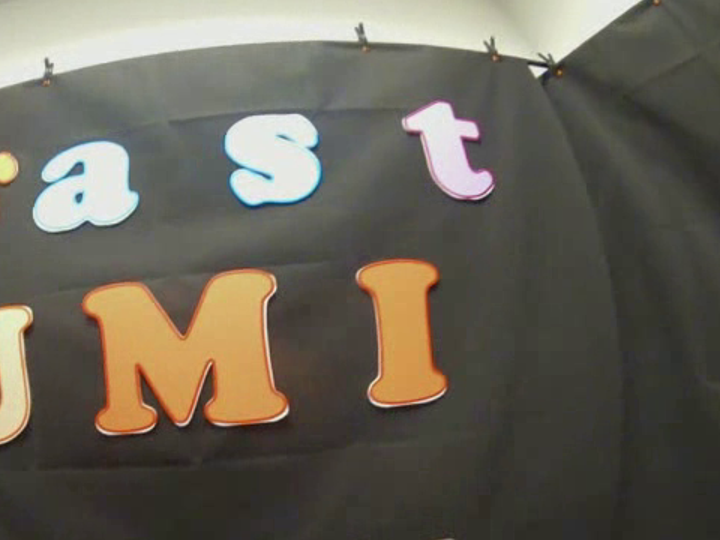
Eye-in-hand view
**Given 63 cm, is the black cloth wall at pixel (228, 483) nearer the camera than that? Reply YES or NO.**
NO

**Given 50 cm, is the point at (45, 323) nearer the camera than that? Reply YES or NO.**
NO

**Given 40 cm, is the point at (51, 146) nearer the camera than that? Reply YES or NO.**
NO

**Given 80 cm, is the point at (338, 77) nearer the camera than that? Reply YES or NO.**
NO

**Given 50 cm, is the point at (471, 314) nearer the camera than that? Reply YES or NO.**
NO

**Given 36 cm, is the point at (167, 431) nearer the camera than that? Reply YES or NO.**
NO

